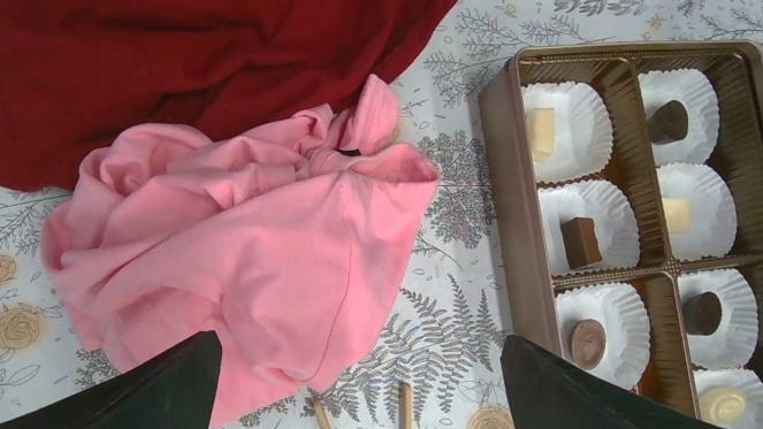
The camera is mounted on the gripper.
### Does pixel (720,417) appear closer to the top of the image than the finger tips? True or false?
false

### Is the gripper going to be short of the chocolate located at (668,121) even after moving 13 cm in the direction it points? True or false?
true

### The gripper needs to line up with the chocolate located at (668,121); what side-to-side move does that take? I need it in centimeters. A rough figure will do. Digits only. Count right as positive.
24

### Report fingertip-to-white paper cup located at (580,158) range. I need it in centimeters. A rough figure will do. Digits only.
30

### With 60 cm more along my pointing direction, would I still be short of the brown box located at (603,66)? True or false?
false

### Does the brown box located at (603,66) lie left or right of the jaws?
right

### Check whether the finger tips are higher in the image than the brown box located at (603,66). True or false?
false

